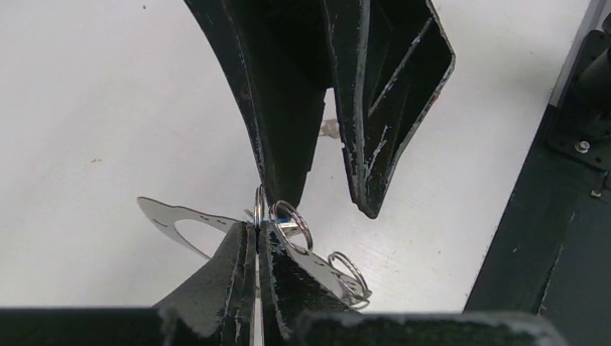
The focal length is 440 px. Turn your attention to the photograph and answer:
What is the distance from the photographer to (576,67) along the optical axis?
52.2cm

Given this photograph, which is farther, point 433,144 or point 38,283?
point 433,144

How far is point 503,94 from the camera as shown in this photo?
0.510 m

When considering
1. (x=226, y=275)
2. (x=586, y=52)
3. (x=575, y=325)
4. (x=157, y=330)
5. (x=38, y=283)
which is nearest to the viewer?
(x=157, y=330)

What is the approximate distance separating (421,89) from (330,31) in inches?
1.80

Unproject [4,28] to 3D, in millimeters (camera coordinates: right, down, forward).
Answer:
(-352, -169, 479)

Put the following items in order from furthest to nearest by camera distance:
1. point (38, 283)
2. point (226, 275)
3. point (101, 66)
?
point (101, 66)
point (38, 283)
point (226, 275)

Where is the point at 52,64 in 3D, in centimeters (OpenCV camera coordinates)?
(-28.4, -12.3, 46.7)

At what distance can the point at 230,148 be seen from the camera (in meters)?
0.450

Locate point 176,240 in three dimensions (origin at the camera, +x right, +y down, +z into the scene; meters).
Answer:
(-0.122, 0.064, 0.403)

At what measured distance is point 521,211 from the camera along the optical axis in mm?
461

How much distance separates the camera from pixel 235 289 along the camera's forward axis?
88 mm

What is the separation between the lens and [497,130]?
492mm

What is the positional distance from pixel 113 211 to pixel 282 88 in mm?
312

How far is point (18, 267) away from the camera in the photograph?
383 millimetres

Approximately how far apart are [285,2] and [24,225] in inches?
14.56

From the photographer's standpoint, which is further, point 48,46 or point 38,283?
point 48,46

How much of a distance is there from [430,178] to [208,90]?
25.2cm

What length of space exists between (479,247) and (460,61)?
0.217 meters

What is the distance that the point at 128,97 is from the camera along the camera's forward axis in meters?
0.461

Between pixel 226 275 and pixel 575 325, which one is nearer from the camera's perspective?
pixel 226 275

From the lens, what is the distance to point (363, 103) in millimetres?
133

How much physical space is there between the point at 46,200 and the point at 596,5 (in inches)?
26.79
